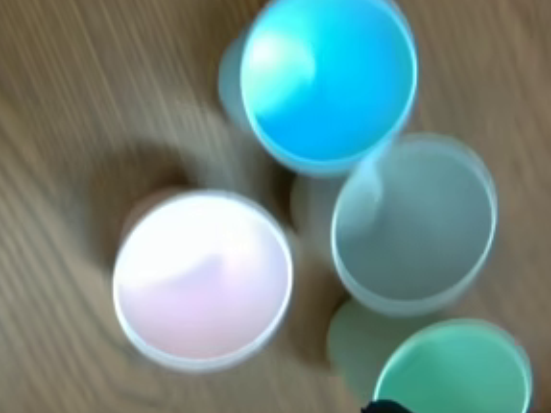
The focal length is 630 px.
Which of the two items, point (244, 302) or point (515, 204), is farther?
point (515, 204)

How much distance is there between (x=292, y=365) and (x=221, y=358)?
0.114 meters

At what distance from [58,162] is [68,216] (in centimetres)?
3.0

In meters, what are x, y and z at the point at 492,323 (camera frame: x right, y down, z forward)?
(0.130, 0.072, 0.417)

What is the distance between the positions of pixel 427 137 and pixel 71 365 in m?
0.241

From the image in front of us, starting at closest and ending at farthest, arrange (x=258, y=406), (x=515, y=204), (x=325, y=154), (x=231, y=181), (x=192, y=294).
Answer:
(x=325, y=154), (x=192, y=294), (x=231, y=181), (x=258, y=406), (x=515, y=204)

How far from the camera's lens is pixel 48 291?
1.070 ft

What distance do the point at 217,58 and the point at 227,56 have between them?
21 mm

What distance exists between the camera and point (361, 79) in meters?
0.302

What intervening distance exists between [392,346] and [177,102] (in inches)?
6.37

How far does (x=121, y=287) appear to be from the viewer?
265 millimetres

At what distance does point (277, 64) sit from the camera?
1.101 ft

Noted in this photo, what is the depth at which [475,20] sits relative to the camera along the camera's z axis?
1.238 ft

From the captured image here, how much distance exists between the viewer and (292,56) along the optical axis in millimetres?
335

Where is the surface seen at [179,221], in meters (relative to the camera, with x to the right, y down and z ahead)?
(-0.052, 0.008, 0.330)

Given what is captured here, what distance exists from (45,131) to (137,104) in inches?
2.00

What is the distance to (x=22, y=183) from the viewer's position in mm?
312

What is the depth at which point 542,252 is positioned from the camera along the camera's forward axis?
1.372ft

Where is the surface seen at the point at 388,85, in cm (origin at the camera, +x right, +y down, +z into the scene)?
(4.8, -5.3, 28.8)

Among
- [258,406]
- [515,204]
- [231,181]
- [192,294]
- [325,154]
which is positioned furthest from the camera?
[515,204]

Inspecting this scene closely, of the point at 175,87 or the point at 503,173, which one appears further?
the point at 503,173

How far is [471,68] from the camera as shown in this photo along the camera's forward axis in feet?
1.252

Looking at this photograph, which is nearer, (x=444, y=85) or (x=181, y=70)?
(x=181, y=70)
